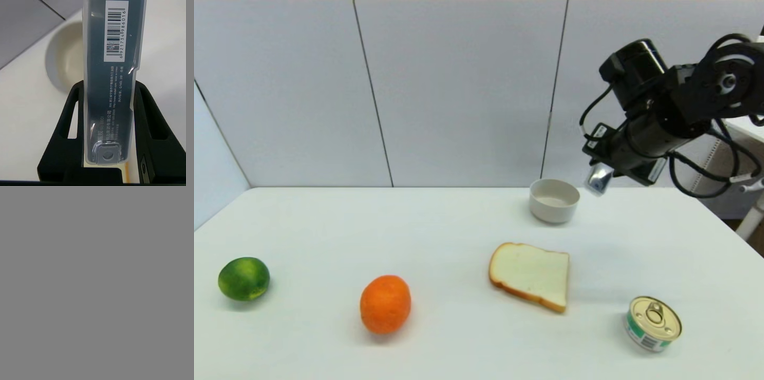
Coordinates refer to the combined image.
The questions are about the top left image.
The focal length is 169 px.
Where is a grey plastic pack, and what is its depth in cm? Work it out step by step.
Position in the image: (110, 85)
Endpoints: (83, 82), (135, 83)
Size in pixels = √((135 − 83)² + (83 − 82)²) = 52 px
Actual size ≈ 3.6 cm
Depth = focal length × actual size / size in pixels = 169 × 3.6 / 52 = 11.7 cm
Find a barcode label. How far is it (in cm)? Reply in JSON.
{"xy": [115, 31], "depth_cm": 10.4}
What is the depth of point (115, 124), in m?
0.127
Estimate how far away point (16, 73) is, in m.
0.394
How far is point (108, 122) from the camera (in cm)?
12.6
